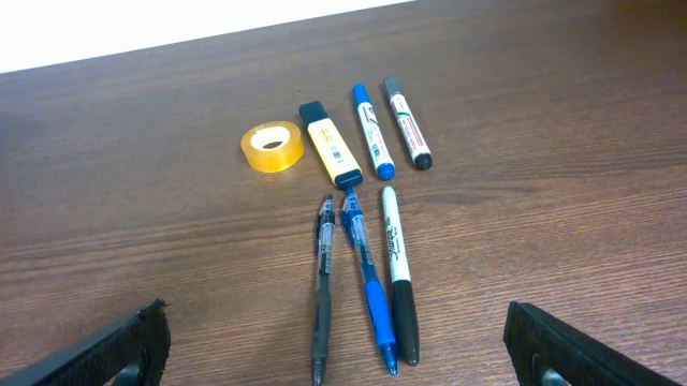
From the fingertips, the nearer of the blue pen at (368, 284) and the yellow tape roll is the blue pen.
Of the two candidates, the black pen at (323, 290) and the yellow highlighter, the one nearest the TCP is the black pen.
To line the gripper up with the black-and-white marker at (397, 272), it needs to move 3.7 cm right.
The side of the gripper that the black marker at (408, 122) is on is the right.
The fingertips would draw even with the blue marker at (374, 131) after a forward move of 24.4 cm.
The gripper's remaining advance to be level with the black marker at (408, 122) is 25.2 cm.
